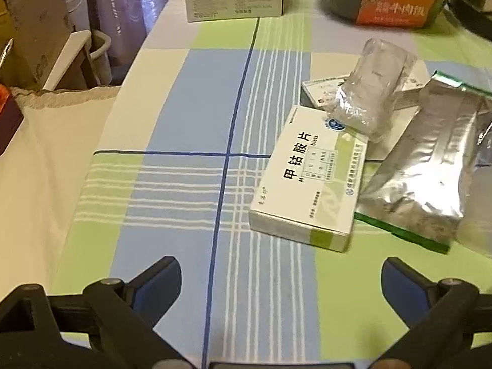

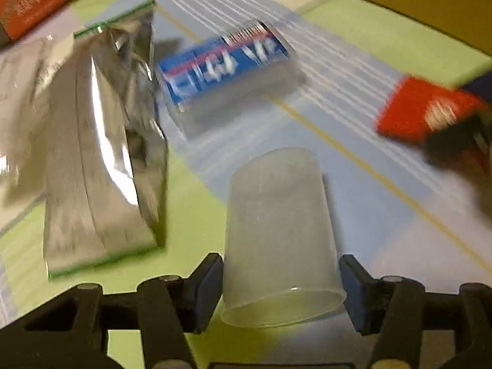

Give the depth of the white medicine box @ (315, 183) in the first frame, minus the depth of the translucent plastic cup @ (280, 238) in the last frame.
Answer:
5.0 inches
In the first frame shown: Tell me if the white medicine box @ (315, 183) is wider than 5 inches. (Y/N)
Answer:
N
